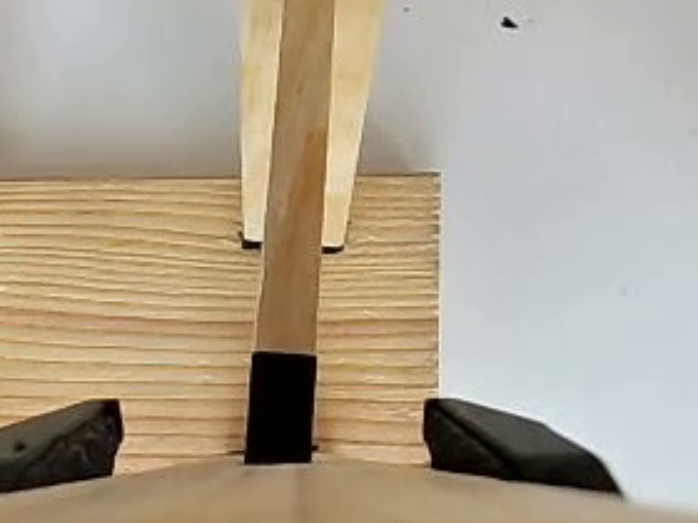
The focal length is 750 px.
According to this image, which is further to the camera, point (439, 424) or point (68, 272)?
point (68, 272)

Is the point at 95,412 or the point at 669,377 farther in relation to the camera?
the point at 669,377

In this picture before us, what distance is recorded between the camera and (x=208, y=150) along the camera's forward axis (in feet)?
0.982

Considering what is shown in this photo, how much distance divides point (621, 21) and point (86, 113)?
0.693 feet

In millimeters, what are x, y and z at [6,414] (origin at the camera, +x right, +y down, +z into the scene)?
(-93, 41, 193)

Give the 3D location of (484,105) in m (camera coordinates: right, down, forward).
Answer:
(0.050, -0.057, 0.306)

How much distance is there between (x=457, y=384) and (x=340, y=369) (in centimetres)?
6.0

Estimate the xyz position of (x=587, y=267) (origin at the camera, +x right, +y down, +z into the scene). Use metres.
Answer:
(0.081, 0.003, 0.276)

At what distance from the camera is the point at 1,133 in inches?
12.08

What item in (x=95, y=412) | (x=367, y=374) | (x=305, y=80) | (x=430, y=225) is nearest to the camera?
(x=95, y=412)

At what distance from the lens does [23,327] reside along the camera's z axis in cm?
20.5

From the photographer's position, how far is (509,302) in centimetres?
26.9

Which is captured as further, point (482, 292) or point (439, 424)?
point (482, 292)

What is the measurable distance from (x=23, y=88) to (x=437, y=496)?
0.997ft

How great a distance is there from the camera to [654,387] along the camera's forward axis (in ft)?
0.841

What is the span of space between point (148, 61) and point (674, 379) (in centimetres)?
23.3

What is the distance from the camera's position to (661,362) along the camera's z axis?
260 millimetres

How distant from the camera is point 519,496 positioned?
0.067 metres

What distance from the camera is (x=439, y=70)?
31.4 centimetres

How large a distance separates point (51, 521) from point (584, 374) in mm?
225

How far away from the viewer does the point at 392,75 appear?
0.313 meters

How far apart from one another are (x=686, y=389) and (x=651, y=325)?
0.024 meters

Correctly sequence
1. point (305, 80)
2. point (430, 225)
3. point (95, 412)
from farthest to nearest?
point (430, 225), point (305, 80), point (95, 412)
